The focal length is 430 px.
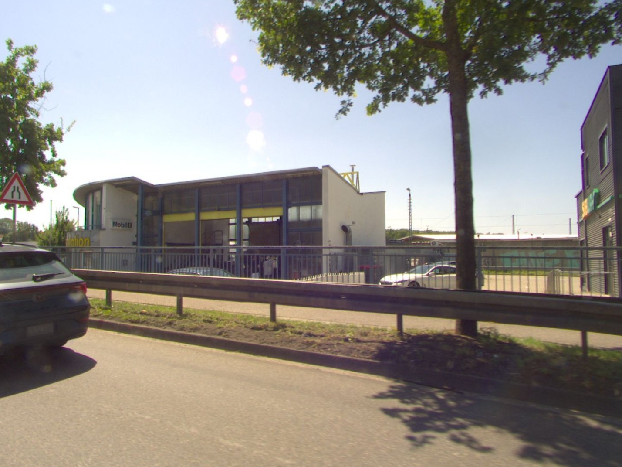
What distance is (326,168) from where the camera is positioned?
2252 centimetres

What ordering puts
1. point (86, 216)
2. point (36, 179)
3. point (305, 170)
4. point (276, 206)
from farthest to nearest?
point (86, 216), point (276, 206), point (305, 170), point (36, 179)

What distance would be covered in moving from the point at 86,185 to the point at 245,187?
1129cm

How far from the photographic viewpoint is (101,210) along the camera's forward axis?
90.8ft

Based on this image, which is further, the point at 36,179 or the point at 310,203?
the point at 310,203

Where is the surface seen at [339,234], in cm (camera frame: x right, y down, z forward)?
(159, 7, 2379)

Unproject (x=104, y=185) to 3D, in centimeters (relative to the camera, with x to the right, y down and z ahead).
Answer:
(-1309, -291, 2653)

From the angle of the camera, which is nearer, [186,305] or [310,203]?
[186,305]

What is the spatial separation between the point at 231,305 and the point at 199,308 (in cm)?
75

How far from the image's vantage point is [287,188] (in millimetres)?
23618

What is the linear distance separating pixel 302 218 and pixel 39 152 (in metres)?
14.0

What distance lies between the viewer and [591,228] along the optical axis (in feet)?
61.3

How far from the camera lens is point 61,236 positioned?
4026cm

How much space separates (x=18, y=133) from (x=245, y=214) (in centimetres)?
1469

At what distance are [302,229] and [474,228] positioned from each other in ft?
58.8

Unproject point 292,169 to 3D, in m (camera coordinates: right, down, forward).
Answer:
(-1.01, -3.30, 22.90)

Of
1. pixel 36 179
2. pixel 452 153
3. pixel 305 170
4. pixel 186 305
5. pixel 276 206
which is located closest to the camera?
pixel 452 153

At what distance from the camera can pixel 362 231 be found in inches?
1071

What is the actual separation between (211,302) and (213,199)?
661 inches

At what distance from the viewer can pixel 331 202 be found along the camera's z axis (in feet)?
74.8

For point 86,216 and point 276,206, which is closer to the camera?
point 276,206

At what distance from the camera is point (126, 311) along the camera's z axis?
7.44 metres

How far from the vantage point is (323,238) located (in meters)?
22.4
